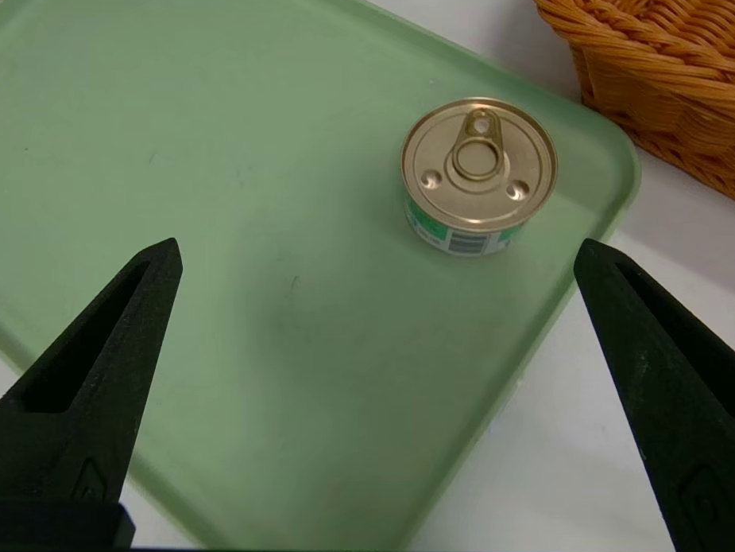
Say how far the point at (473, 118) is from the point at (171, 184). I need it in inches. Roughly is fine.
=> I'd say 6 inches.
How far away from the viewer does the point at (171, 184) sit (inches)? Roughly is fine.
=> Depth: 11 inches.
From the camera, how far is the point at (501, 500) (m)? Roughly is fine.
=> Roughly 0.22 meters.
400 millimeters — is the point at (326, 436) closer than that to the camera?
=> yes
